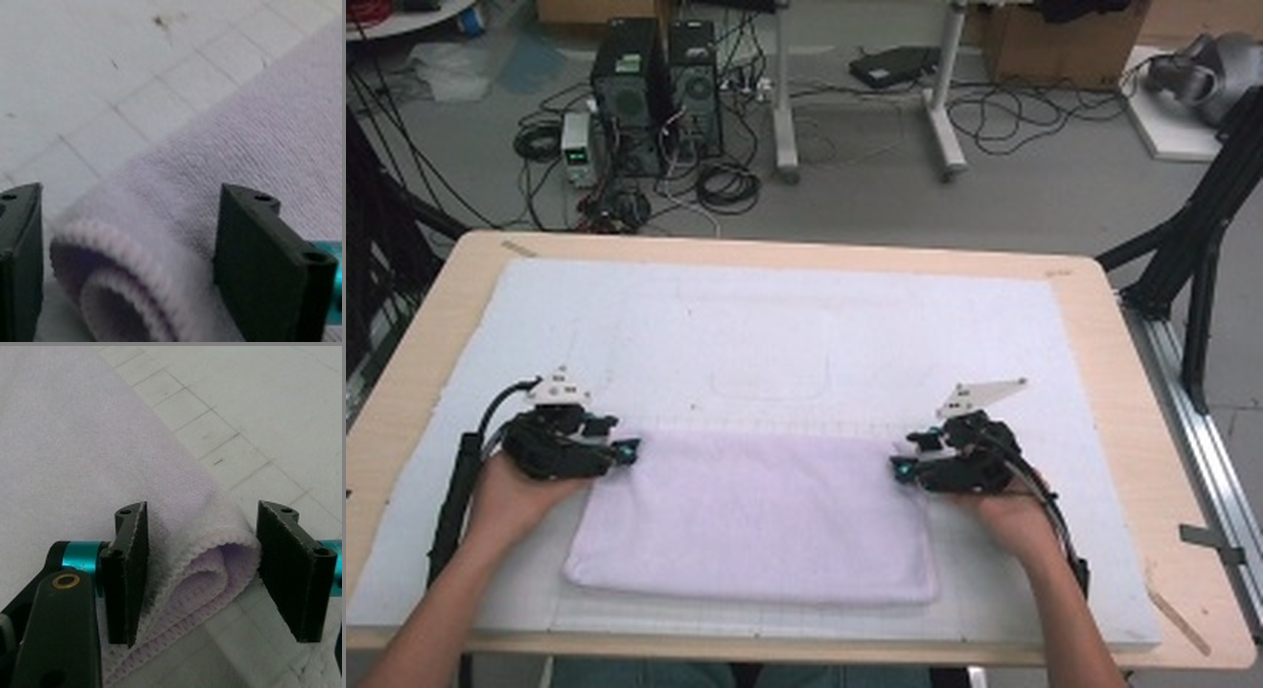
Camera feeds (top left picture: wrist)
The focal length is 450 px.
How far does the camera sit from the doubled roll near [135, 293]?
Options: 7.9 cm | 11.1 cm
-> 7.9 cm
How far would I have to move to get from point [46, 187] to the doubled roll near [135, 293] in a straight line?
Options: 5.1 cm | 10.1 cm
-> 5.1 cm
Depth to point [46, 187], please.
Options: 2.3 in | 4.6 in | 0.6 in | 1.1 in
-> 4.6 in
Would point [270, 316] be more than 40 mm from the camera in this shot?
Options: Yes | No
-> Yes
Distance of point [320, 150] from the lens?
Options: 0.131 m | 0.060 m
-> 0.131 m
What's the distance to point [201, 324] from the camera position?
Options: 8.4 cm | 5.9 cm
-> 8.4 cm
